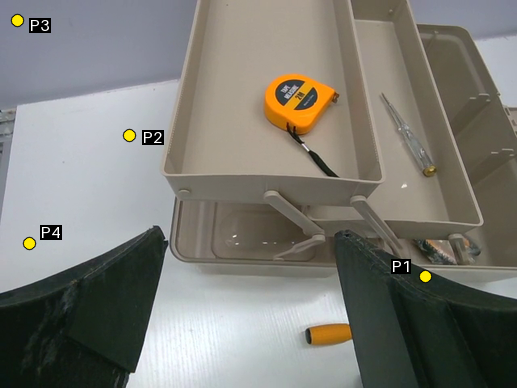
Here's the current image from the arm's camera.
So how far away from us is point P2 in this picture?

Somewhere near 53.4 cm.

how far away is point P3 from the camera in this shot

It's 45.6 cm away.

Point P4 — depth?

Around 44.1 cm.

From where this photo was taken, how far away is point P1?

Approximately 8.8 cm.

